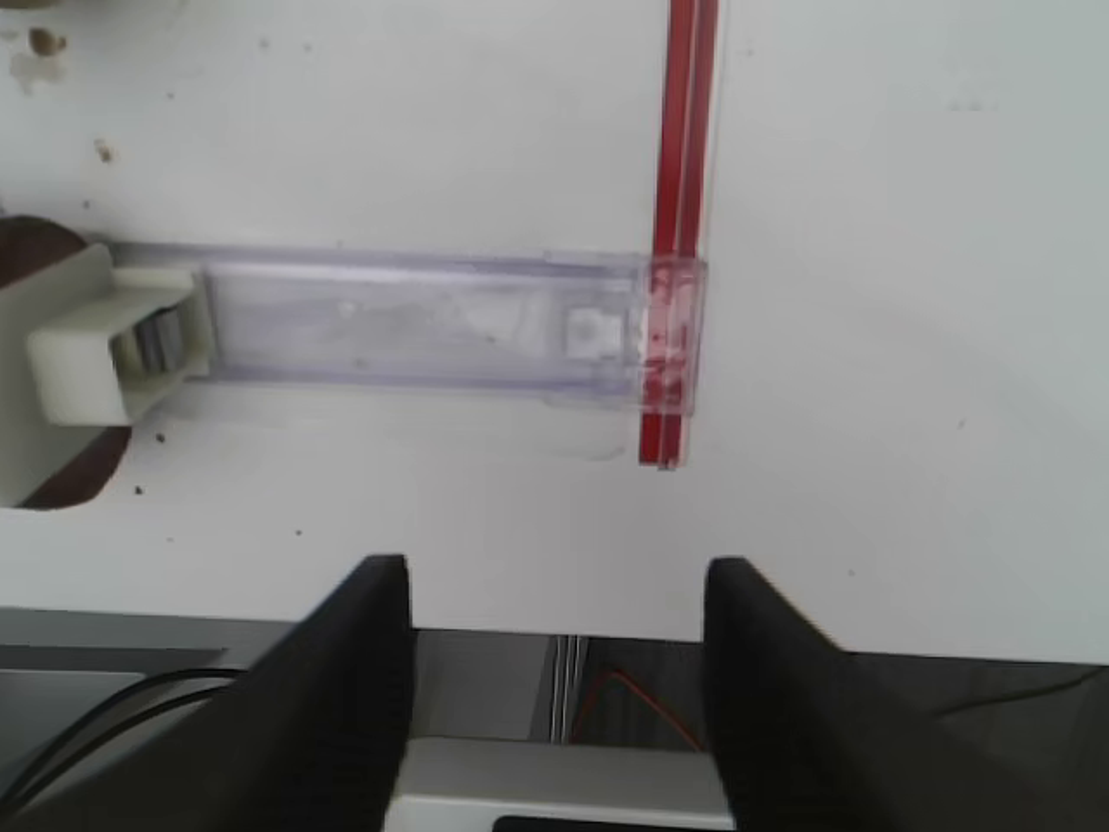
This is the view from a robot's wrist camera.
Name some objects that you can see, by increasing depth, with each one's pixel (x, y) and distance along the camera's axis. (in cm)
white plastic part: [78, 382], 16.4 cm
brown round object: [28, 245], 16.7 cm
brown round object: [42, 42], 18.2 cm
clear plastic case: [609, 331], 20.2 cm
white plastic part: [442, 786], 23.3 cm

